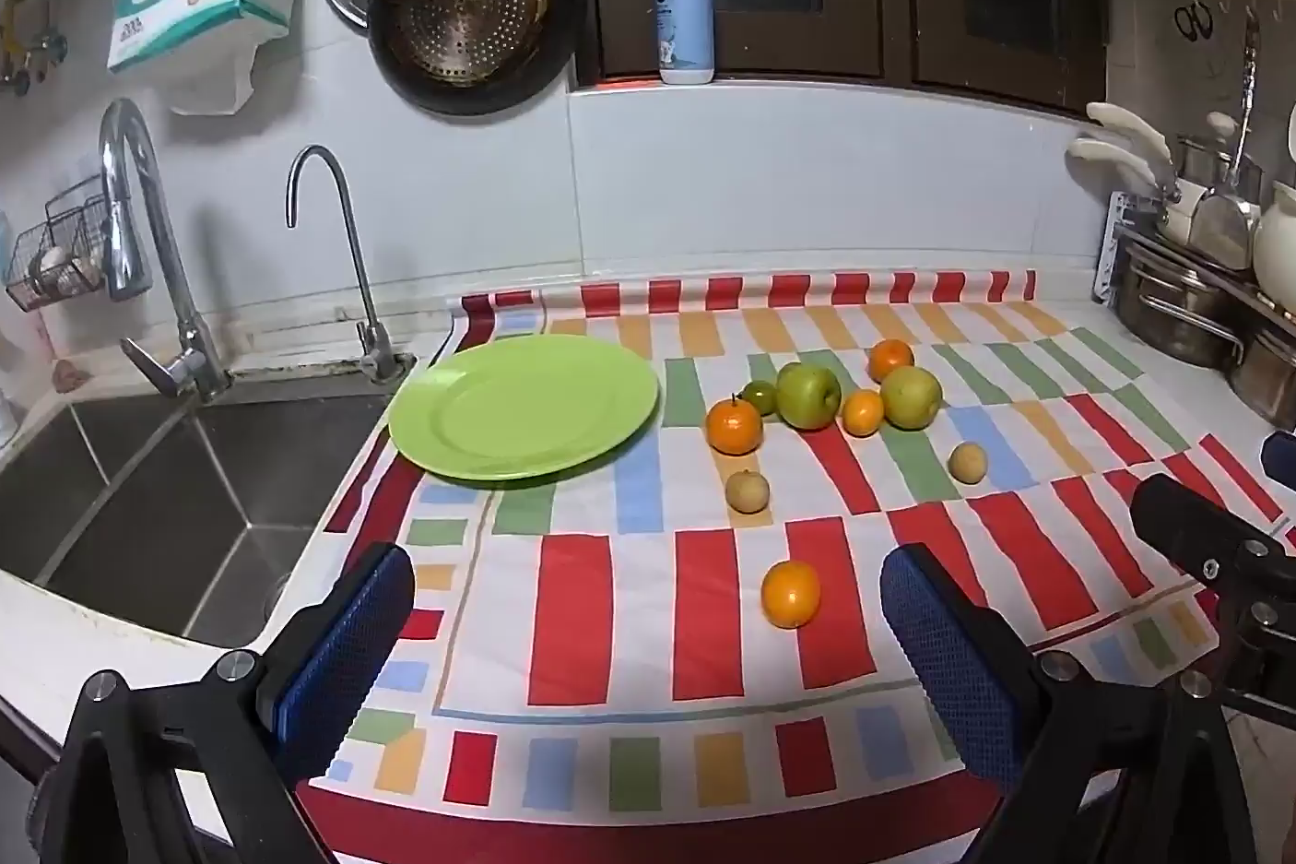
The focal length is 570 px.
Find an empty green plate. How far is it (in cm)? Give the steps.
Pixel: (525, 414)
Endpoints: (389, 431), (659, 384)
Size in pixels = sqrt((659 - 389)**2 + (431 - 384)**2) = 274 px
Physical size ~ 22.1 cm
Depth = focal length * physical size / size in pixels = 570 * 22.1 / 274 = 46.0 cm
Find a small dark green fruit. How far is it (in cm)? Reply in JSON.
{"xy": [758, 396], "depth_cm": 43.2}
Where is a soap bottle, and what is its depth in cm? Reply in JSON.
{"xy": [684, 8], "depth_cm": 48.8}
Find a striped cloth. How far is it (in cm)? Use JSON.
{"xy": [710, 645], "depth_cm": 26.4}
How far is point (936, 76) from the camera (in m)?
0.568
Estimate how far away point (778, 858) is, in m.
0.163
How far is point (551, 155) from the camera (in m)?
0.559
